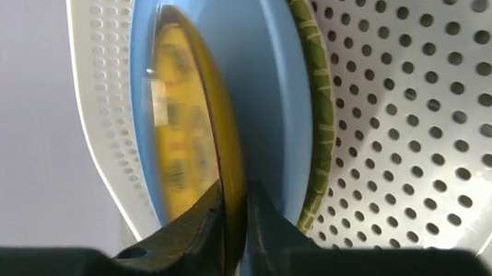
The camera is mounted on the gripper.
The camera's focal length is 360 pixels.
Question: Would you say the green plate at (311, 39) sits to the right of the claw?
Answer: yep

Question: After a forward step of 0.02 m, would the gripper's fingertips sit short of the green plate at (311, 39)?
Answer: yep

